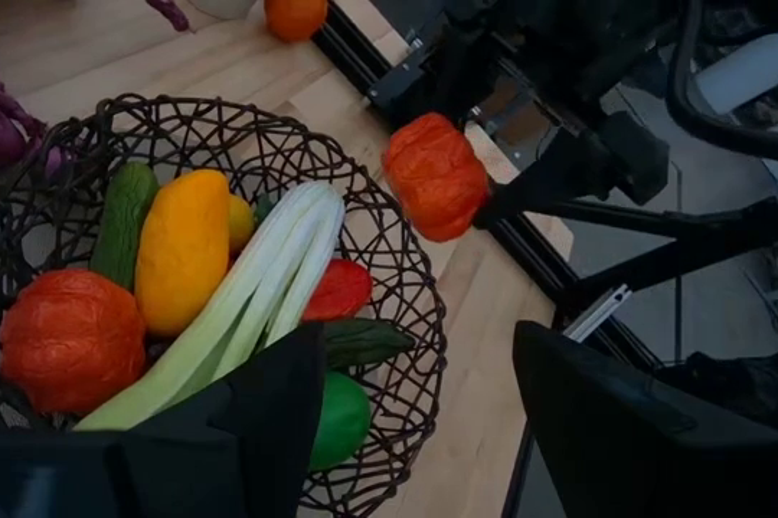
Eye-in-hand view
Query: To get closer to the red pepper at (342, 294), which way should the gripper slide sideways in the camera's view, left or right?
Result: Left
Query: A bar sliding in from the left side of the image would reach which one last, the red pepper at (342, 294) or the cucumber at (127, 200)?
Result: The red pepper
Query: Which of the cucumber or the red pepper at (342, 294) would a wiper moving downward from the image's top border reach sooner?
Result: The cucumber
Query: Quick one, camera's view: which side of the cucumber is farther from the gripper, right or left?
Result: Left
